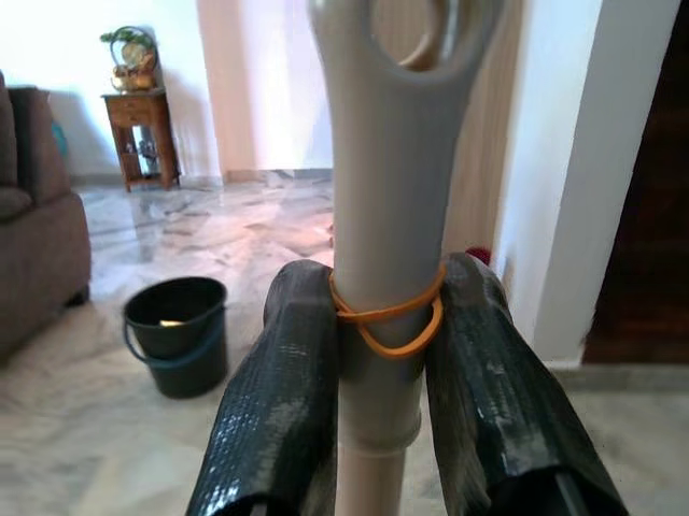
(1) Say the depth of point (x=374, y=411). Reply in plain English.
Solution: Point (x=374, y=411) sits about 92 mm away.
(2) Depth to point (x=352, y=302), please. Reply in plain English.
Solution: Its depth is about 77 mm.
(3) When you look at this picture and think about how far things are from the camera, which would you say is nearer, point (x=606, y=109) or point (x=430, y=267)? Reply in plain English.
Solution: Pretty sure it's point (x=430, y=267).
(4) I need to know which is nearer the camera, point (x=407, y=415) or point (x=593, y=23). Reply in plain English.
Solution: The nearer one is point (x=407, y=415).
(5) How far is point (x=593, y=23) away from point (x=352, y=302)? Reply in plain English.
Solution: Somewhere around 1067 mm.
